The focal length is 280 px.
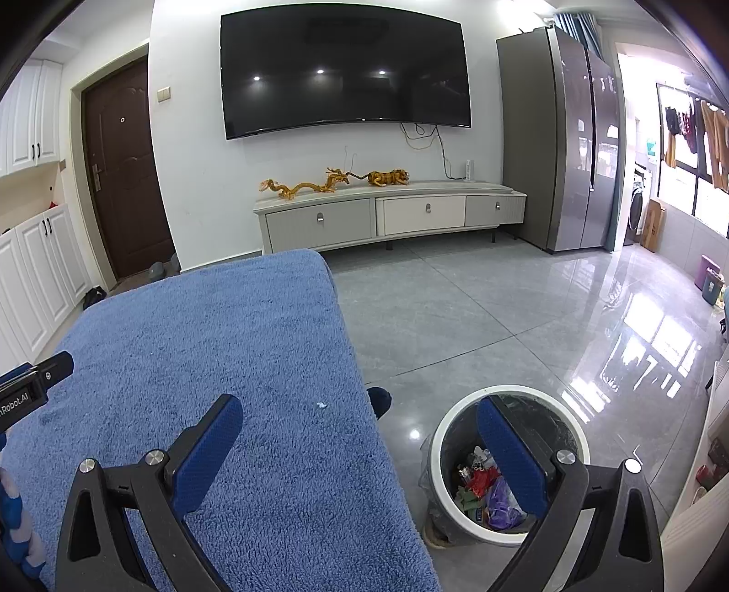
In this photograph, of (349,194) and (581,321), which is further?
(349,194)

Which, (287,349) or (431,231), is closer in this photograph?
(287,349)

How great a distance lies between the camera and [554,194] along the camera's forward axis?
1488 mm

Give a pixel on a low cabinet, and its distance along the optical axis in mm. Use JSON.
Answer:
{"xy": [388, 213], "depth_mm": 1509}

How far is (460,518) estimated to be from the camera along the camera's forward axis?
0.23 meters

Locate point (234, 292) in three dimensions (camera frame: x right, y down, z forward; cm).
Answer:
(-19.3, -0.8, 38.9)

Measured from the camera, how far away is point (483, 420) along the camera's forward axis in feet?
0.31

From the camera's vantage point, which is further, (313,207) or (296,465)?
(313,207)

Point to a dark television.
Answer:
(345, 67)

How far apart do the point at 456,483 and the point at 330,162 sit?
1637 millimetres

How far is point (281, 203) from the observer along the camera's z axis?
1.32m

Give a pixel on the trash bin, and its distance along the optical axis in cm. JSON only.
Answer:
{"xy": [442, 438], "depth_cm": 32.5}

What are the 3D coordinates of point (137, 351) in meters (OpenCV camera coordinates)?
(-0.299, 0.067, 0.277)

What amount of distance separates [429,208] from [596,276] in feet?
4.07

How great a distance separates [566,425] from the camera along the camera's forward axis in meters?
0.31

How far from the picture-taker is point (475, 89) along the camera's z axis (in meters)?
1.52

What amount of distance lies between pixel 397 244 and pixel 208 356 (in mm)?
1624

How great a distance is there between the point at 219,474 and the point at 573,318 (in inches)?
55.48

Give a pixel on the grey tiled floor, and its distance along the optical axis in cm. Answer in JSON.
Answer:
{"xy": [456, 319], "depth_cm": 109.0}

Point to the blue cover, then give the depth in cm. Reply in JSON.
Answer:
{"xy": [218, 328], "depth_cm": 31.1}

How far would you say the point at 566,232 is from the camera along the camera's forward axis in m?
1.60

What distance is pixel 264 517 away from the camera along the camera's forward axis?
0.13 meters
